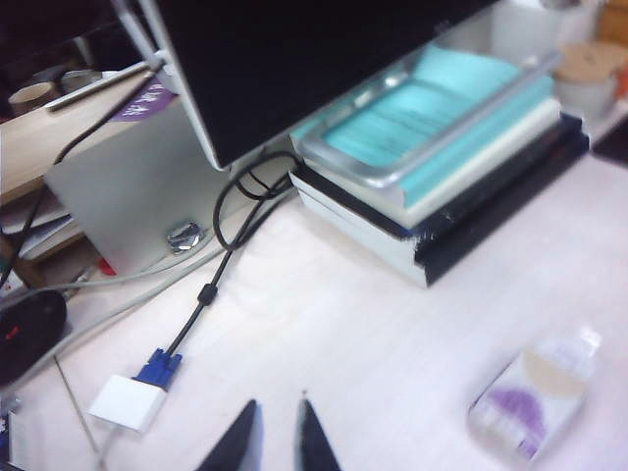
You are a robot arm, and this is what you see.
Prompt: How far is the white adapter at <126, 402> from where the picture was taken? In centimeters, please. Tell me briefly.
Response: Roughly 40.1 cm.

Prompt: Which sits further from the lens, the table at <392, 335> or the spot at <244, 138>? Tell me briefly.
Response: That's the table at <392, 335>.

Prompt: Looking at this photo, would you say the spot at <149, 74> is nearer to the camera than the spot at <11, 171>?
Response: No.

